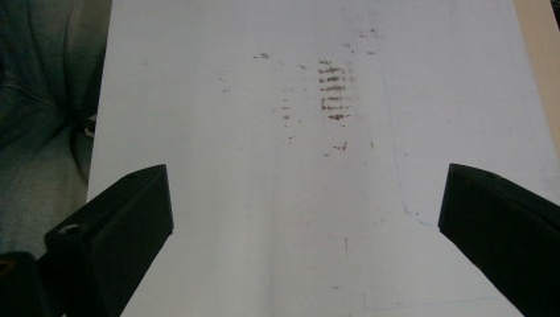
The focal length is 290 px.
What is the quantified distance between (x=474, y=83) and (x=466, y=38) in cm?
6.3

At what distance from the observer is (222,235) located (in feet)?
0.864

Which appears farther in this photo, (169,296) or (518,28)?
(518,28)

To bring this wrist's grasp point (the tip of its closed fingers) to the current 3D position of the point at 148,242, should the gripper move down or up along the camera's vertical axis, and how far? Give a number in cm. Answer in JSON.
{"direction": "down", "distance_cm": 1.7}

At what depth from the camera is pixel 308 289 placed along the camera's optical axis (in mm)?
261

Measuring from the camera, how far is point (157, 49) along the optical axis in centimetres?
29.9

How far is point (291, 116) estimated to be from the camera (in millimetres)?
301

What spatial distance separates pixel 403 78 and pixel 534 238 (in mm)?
301

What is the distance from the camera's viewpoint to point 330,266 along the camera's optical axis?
10.60 inches

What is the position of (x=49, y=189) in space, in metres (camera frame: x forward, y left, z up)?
(0.331, 0.267, -0.037)

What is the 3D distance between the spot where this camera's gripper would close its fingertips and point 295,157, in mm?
178

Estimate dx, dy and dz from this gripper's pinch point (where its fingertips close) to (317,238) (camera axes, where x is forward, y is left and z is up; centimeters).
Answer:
(16.2, -2.8, -7.0)

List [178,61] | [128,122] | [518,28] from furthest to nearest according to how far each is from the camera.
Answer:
[518,28], [178,61], [128,122]

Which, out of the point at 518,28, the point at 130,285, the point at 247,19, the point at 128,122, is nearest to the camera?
the point at 130,285

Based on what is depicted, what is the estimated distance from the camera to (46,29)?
39.0cm

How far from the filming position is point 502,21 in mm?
374

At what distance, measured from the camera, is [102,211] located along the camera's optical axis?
6.5 cm

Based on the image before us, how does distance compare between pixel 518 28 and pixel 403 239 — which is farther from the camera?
pixel 518 28

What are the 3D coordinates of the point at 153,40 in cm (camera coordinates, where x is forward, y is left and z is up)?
(30.1, 13.3, 12.4)

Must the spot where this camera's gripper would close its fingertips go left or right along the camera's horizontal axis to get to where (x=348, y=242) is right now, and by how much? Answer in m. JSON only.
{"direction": "right", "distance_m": 0.057}

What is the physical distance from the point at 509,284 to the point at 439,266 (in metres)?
0.245

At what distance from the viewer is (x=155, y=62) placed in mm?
296

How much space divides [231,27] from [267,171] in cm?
16.7

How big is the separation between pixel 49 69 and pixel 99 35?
0.273ft

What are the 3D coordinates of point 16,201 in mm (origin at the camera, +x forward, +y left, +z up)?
(319, 294, -49)

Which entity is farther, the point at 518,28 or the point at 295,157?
the point at 518,28

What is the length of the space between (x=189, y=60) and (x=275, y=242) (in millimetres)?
206
